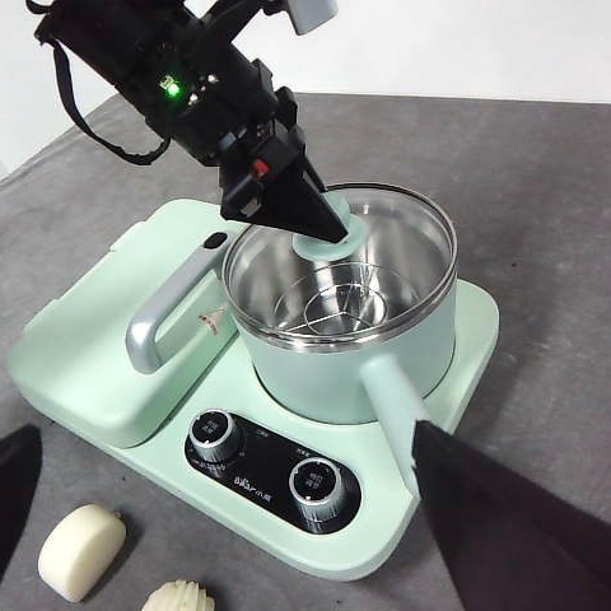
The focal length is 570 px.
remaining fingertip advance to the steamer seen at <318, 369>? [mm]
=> 214 millimetres.
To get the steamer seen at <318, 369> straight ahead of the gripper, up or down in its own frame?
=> Down.
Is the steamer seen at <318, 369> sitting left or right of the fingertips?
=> Right.
